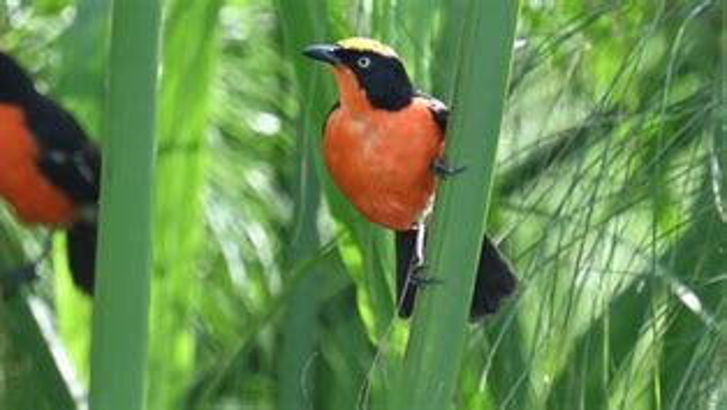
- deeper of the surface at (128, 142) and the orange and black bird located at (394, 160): The orange and black bird located at (394, 160)
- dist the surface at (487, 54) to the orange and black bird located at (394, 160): 0.41 m
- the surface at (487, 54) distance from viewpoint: 1.58 m
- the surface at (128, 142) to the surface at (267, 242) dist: 0.83 m
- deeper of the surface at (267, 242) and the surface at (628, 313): The surface at (267, 242)
